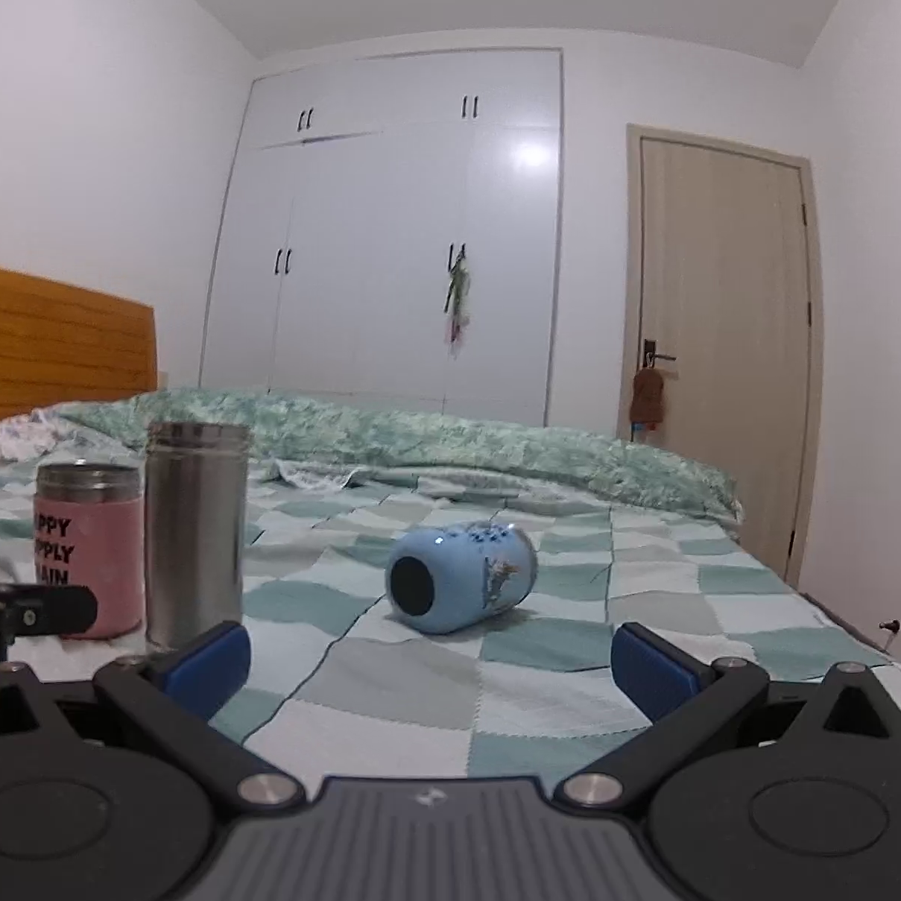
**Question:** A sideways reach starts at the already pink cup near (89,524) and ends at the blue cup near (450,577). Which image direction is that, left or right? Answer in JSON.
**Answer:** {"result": "right"}

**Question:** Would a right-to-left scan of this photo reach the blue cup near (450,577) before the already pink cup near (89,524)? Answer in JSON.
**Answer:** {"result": "yes"}

